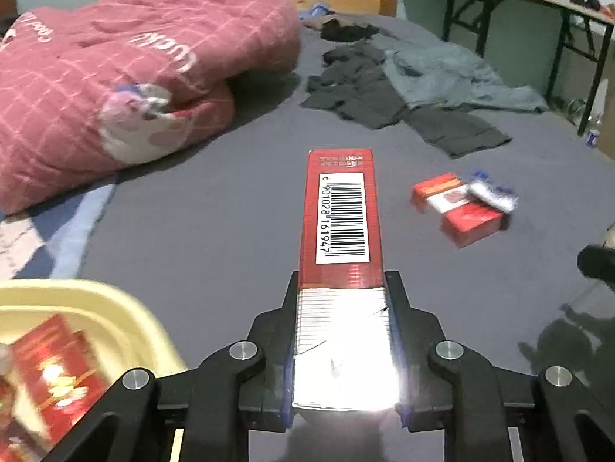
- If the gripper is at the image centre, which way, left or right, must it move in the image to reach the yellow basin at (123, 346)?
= left
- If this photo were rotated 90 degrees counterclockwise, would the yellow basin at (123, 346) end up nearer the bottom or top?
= bottom
